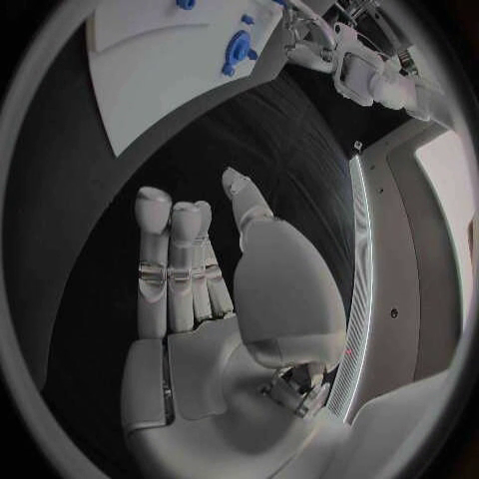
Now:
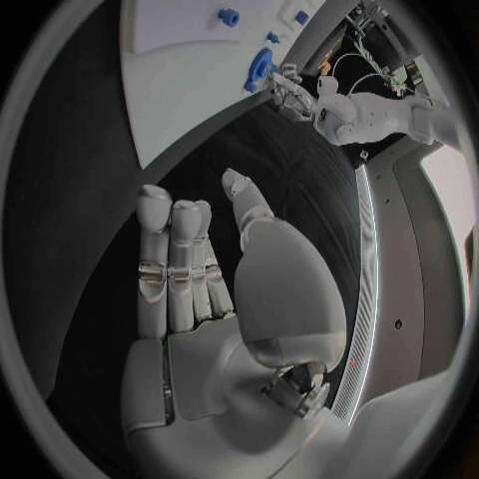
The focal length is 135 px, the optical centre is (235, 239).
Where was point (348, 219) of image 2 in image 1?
[342, 208]
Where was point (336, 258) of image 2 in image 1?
[330, 248]
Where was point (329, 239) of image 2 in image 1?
[322, 228]
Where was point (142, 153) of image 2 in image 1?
[115, 143]
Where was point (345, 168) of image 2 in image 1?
[339, 158]
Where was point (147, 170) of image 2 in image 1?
[122, 158]
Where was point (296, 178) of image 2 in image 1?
[288, 167]
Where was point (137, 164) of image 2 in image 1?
[111, 154]
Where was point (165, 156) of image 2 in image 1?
[140, 144]
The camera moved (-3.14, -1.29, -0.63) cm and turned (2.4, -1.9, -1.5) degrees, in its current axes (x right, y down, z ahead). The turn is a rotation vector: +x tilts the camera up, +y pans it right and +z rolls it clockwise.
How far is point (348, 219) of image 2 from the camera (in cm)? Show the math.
Same point in image 1: (342, 208)
Lens distortion: too large to triangulate
Depth by eye ≈ 126.8 cm
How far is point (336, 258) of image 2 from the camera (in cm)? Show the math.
Same point in image 1: (330, 248)
Lens distortion: too large to triangulate
Depth by eye ≈ 101.0 cm
